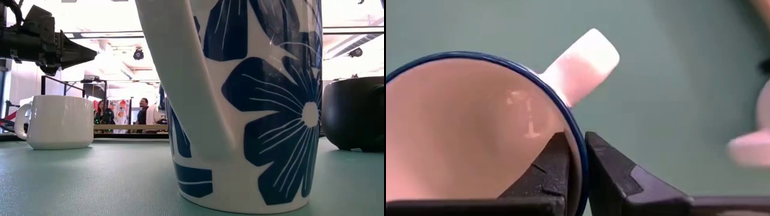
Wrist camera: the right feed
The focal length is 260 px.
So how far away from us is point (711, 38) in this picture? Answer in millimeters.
Roughly 240 millimeters.
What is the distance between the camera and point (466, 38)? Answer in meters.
About 0.259 meters.
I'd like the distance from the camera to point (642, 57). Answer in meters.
0.243 meters.
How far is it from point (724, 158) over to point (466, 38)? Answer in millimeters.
Around 266 millimeters, point to point.
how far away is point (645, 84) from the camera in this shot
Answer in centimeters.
It's 23.9 centimeters away.
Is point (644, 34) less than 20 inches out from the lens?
yep
